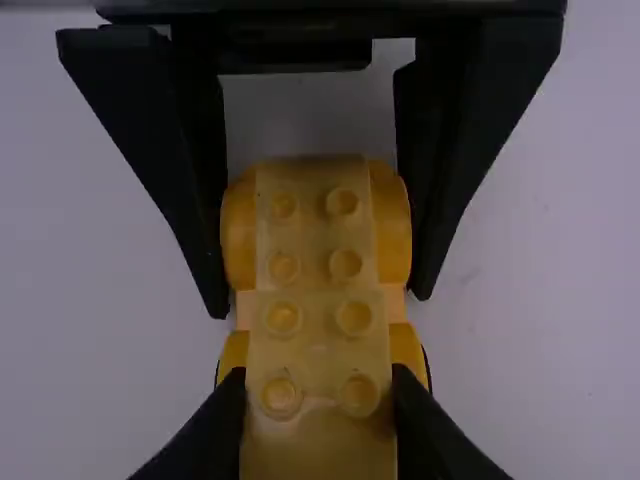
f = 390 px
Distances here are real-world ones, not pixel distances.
dist pixel (111, 88) to pixel (129, 205) ... 3.2 inches
pixel (150, 147) camera depth ... 3.4 inches
depth reading for pixel (133, 231) ... 5.8 inches
measured depth of pixel (26, 195) ... 5.9 inches
depth reading for pixel (111, 88) ... 3.0 inches
